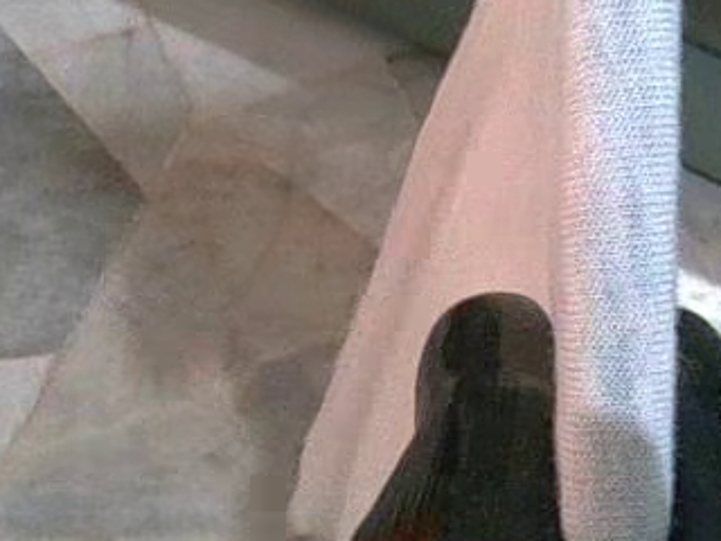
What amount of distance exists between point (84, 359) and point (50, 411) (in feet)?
0.18

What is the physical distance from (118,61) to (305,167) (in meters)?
0.24

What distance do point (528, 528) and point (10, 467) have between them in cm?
84.0

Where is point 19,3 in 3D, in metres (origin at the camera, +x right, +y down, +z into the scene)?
(-0.374, -0.298, 1.103)

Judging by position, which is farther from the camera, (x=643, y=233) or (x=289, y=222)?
(x=289, y=222)

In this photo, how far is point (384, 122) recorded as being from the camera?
1.06 meters

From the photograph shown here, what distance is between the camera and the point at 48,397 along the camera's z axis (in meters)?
0.86

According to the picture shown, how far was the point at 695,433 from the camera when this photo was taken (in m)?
0.07

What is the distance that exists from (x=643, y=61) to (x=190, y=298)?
882 millimetres

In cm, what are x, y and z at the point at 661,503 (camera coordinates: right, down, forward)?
(2.0, 1.6, 5.8)

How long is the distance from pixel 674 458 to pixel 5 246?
950mm

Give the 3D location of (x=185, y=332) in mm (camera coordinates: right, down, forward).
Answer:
(-161, 59, 905)

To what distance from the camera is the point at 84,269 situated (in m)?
0.94

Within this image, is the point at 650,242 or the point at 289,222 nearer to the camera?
the point at 650,242

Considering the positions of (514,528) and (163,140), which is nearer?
(514,528)

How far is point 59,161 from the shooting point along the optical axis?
99.7cm

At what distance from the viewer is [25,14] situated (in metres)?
1.10

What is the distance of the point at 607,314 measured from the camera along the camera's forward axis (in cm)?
6.0

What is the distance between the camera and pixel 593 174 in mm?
62

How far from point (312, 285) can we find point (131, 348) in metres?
0.18

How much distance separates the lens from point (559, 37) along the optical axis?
0.221ft
